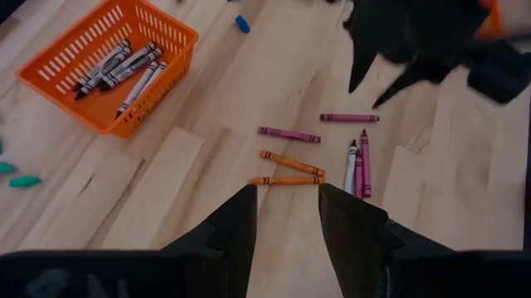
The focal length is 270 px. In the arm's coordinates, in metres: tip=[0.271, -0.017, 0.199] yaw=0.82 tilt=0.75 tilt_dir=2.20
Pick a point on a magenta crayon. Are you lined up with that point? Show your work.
Magenta crayon: pixel (264, 131)
Going straight down, the gripper lands at: (244, 237)
Gap right in the image: about 0.019 m
Gap up in the image: about 0.126 m
Image right, in the arm's axes = (cos(yaw), sin(yaw)) = (cos(0.82), sin(0.82)) = (0.682, 0.731)
Image up, in the arm's axes = (-sin(yaw), cos(yaw)) = (-0.731, 0.682)
Move = gap right * image right + gap up * image up = 0.019 * (0.682, 0.731) + 0.126 * (-0.731, 0.682) = (-0.079, 0.100) m
Target = tip + move = (0.271, -0.017) + (-0.079, 0.100) = (0.192, 0.083) m
Length of the move = sqrt((-0.079)^2 + 0.100^2) = 0.127 m
Lined up (within 0.02 m)? 0.127 >= 0.02, so no
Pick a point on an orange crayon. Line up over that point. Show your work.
Orange crayon: pixel (280, 160)
Going straight down, the gripper lands at: (244, 237)
Gap right in the image: about 0.040 m
Gap up in the image: about 0.089 m
Image right, in the arm's axes = (cos(yaw), sin(yaw)) = (cos(0.82), sin(0.82)) = (0.682, 0.731)
Image up, in the arm's axes = (-sin(yaw), cos(yaw)) = (-0.731, 0.682)
Move = gap right * image right + gap up * image up = 0.040 * (0.682, 0.731) + 0.089 * (-0.731, 0.682) = (-0.038, 0.090) m
Target = tip + move = (0.271, -0.017) + (-0.038, 0.090) = (0.233, 0.073) m
Length of the move = sqrt((-0.038)^2 + 0.090^2) = 0.098 m
Lined up to begin with (within 0.02 m)? 0.098 >= 0.02, so no
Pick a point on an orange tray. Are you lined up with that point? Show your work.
Orange tray: pixel (124, 19)
Going straight down, the gripper lands at: (244, 237)
Gap right in the image: about -0.161 m
Gap up in the image: about 0.252 m
Image right, in the arm's axes = (cos(yaw), sin(yaw)) = (cos(0.82), sin(0.82)) = (0.682, 0.731)
Image up, in the arm's axes = (-sin(yaw), cos(yaw)) = (-0.731, 0.682)
Move = gap right * image right + gap up * image up = -0.161 * (0.682, 0.731) + 0.252 * (-0.731, 0.682) = (-0.294, 0.054) m
Target = tip + move = (0.271, -0.017) + (-0.294, 0.054) = (-0.023, 0.037) m
Length of the move = sqrt((-0.294)^2 + 0.054^2) = 0.299 m
Lined up (within 0.02 m)? 0.299 >= 0.02, so no
